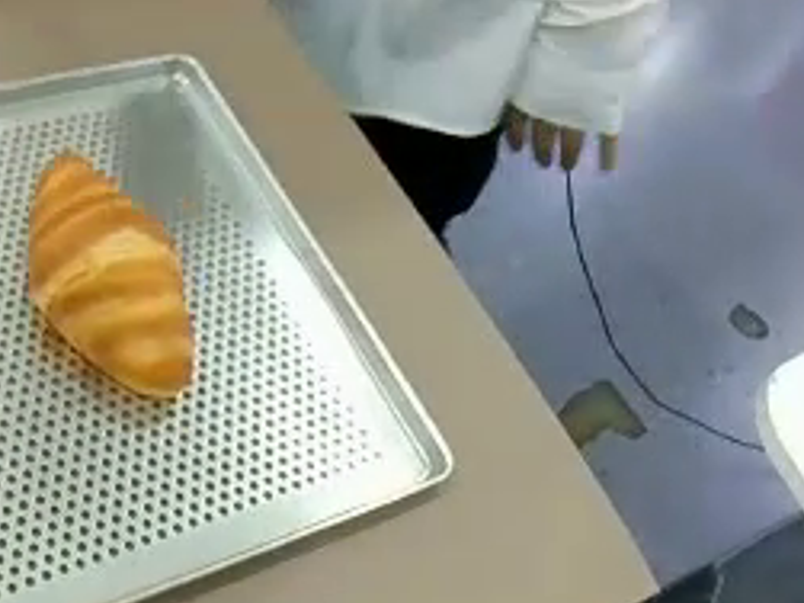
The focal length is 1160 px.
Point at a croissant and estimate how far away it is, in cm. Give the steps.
Position in the image: (104, 271)
Edge pixels: (57, 341), (162, 228)
Size in pixels = sqrt((162 - 57)**2 + (341 - 228)**2) = 154 px
Actual size ~ 7.3 cm
Depth = focal length * actual size / size in pixels = 1160 * 7.3 / 154 = 55.0 cm
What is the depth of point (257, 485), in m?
0.548
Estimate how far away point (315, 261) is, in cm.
62.0
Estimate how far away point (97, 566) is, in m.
0.505
